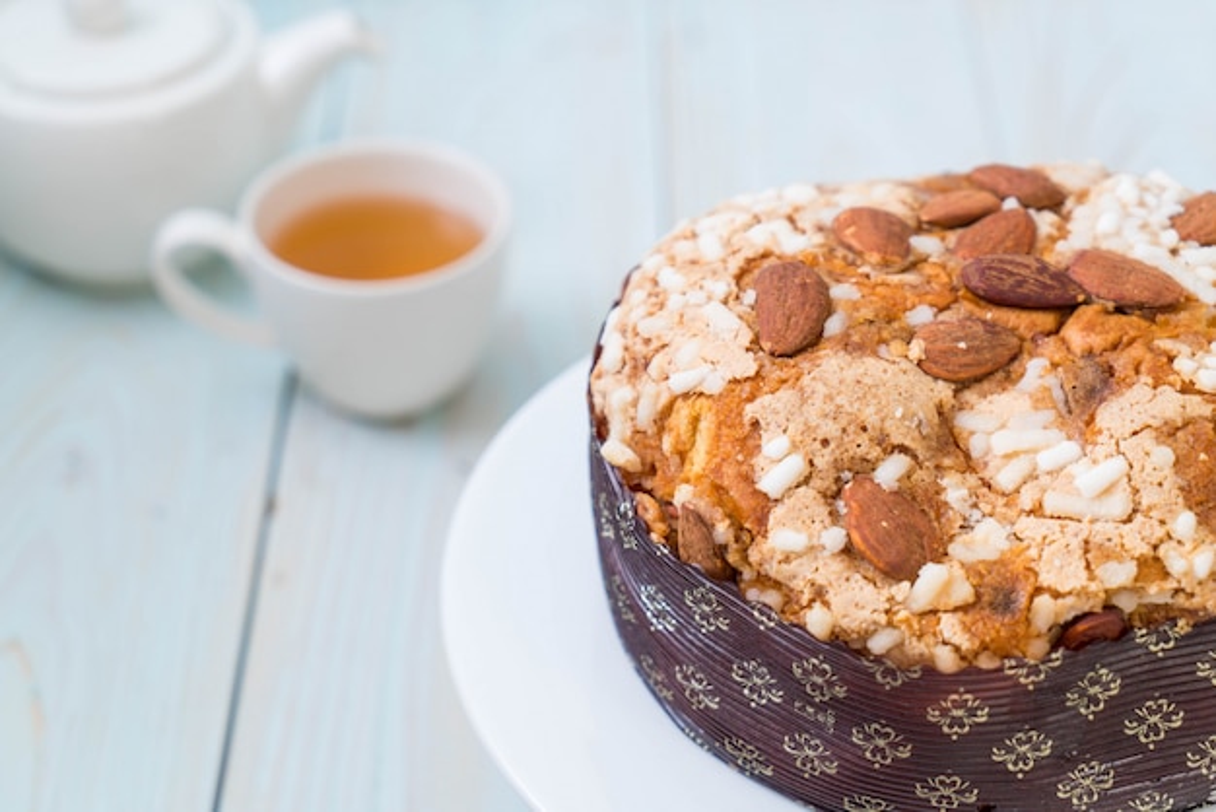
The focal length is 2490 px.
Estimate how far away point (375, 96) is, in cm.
80.7
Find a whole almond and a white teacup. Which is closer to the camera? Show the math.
Whole almond: pixel (1020, 282), depth ≈ 52.8 cm
White teacup: pixel (342, 313), depth ≈ 65.6 cm
Comparison: 52.8 < 65.6
Answer: whole almond
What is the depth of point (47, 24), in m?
0.71
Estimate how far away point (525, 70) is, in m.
0.82
